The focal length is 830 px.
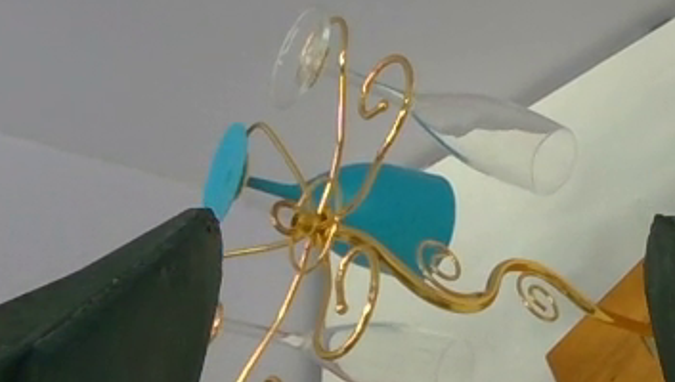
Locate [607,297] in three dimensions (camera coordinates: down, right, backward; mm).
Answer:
(88, 223, -671)

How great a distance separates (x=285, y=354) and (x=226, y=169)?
0.53m

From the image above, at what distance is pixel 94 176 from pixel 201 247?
91.6 cm

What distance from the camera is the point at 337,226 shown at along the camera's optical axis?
0.48m

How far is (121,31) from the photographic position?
31.79 inches

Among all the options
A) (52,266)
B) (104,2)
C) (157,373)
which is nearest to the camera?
(157,373)

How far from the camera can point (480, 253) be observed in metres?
0.86

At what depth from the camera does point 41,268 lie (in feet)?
3.08

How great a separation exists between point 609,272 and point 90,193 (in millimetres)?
604

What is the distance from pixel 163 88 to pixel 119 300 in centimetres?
80.9

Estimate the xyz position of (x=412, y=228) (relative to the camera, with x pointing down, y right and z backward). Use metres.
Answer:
(0.026, 0.055, -0.600)

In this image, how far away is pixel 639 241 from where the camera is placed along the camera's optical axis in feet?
2.24

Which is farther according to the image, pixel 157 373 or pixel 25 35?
pixel 25 35

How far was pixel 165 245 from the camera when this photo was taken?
0.412 ft

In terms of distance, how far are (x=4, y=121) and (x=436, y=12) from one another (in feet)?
1.66

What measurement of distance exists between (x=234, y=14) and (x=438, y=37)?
193mm

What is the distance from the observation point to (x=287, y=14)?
2.524 feet

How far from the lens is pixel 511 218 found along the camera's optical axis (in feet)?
2.75

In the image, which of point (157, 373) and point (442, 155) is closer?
point (157, 373)

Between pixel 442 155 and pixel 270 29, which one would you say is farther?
pixel 442 155

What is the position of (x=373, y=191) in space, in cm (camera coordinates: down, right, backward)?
(0.0, 2.7, -59.7)

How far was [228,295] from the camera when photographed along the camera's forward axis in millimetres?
1059

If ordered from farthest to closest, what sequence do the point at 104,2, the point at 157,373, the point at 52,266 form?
the point at 52,266 > the point at 104,2 > the point at 157,373
